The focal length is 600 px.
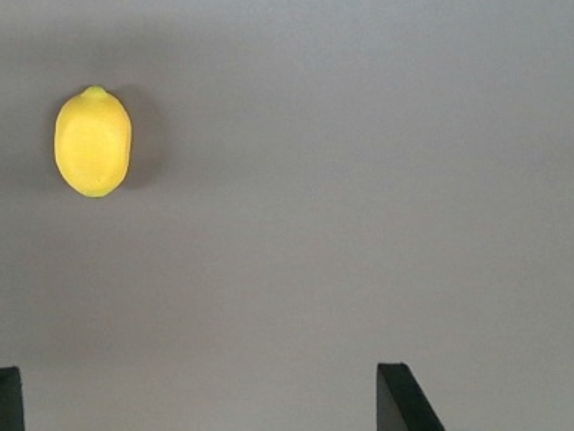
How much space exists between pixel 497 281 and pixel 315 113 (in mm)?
247

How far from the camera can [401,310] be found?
0.603 metres

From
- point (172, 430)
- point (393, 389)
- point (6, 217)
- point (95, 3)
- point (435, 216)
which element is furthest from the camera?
point (172, 430)

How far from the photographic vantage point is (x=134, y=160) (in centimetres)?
51.8

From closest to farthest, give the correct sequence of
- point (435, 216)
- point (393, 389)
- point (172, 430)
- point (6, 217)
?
1. point (393, 389)
2. point (6, 217)
3. point (435, 216)
4. point (172, 430)

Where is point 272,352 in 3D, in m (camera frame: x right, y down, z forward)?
(-0.016, 0.133, 0.602)

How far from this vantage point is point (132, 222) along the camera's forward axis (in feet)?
1.765

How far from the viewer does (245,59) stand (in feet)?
1.639

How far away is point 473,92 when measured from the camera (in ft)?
1.754

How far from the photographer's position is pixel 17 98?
0.487 m

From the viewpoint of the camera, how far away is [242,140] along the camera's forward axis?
524 mm

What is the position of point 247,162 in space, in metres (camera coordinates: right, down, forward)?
(-0.036, -0.048, 0.531)

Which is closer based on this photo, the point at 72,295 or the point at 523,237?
the point at 72,295

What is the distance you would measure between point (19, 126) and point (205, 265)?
8.17 inches

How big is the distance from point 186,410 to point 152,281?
0.145 metres

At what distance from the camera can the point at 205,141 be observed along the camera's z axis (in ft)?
1.707

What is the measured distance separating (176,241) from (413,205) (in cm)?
22.1

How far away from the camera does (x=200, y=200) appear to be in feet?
1.766

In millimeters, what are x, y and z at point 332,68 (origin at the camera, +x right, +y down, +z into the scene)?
(39, -126, 511)

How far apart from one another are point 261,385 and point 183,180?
0.738 feet

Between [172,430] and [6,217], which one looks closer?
[6,217]

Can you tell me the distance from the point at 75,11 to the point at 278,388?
15.91 inches

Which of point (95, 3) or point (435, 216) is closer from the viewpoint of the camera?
point (95, 3)
